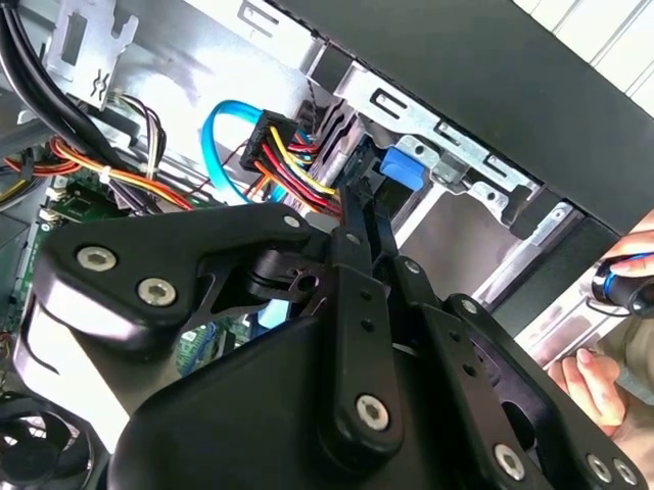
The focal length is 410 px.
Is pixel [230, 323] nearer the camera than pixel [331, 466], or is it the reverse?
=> Pixel [331, 466]
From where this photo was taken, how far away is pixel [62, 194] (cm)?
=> 28.7 cm
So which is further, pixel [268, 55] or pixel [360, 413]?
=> Pixel [268, 55]
